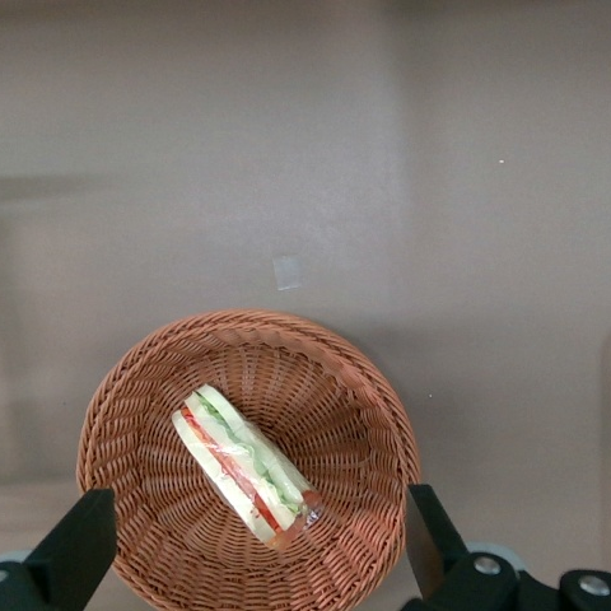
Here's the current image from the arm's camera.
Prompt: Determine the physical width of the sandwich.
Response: From the image, the width of the sandwich is estimated at 54 millimeters.

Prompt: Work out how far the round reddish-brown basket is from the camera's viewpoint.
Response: Seen from the camera, the round reddish-brown basket lies at a depth of 432 millimeters.

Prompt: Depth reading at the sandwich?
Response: The camera is separated from the sandwich by 383 millimeters.

